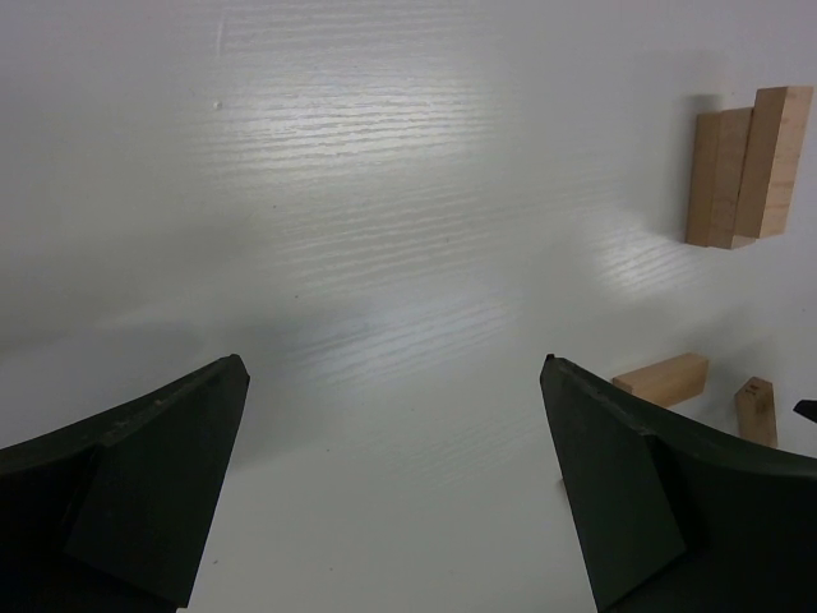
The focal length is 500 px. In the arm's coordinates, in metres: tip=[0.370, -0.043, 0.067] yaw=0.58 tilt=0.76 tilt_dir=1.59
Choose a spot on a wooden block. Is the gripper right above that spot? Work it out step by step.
Wooden block: at (781, 107)
Where the gripper would land: (326, 320)
Error right in the image: about 0.222 m
Error up in the image: about 0.089 m
Image right, in the arm's axes = (cos(yaw), sin(yaw)) = (cos(0.58), sin(0.58)) = (0.836, 0.548)
Image up, in the arm's axes = (-sin(yaw), cos(yaw)) = (-0.548, 0.836)
Move = error right * image right + error up * image up = 0.222 * (0.836, 0.548) + 0.089 * (-0.548, 0.836) = (0.137, 0.196) m
New position = tip + move = (0.370, -0.043) + (0.137, 0.196) = (0.507, 0.153) m
Length of the move = sqrt(0.137^2 + 0.196^2) = 0.239 m
Lined up (within 0.02 m)? 0.239 >= 0.02, so no
